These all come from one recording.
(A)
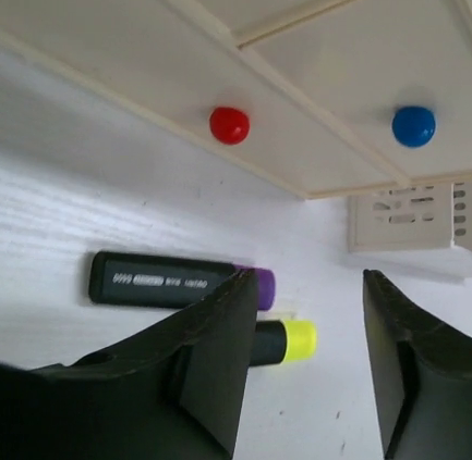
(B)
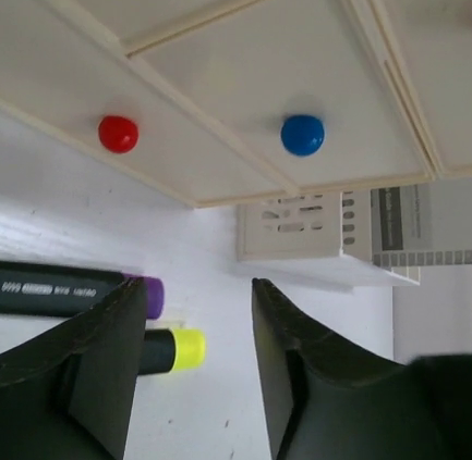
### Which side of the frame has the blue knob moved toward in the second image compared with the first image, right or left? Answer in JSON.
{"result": "left"}

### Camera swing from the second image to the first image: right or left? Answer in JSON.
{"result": "left"}

